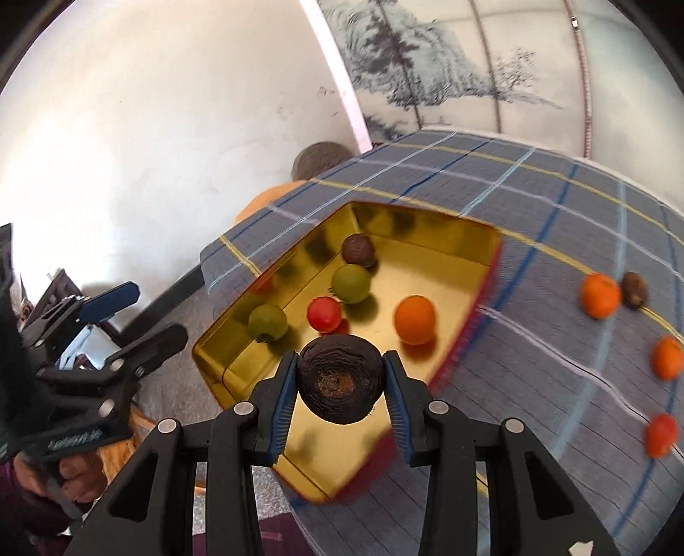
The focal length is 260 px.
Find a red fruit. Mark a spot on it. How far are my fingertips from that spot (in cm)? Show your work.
Where the fingertips would meet: pixel (342, 362), depth ≈ 12.9 cm
Red fruit: pixel (324, 313), depth ≈ 21.6 cm
Ahead = object depth - fingertip depth = 21.6 - 12.9 = 8.7 cm
Right of the fingertips ≈ -1.5 cm
Down from the fingertips ≈ -1.7 cm
Total distance = √(ahead² + right² + down²) = √(8.7² + (-1.5)² + (-1.7)²) = 9.0 cm
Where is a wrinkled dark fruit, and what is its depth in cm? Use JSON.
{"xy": [340, 369], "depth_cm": 10.0}
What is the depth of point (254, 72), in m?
1.094
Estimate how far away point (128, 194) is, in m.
1.079
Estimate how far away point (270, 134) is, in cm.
137.8
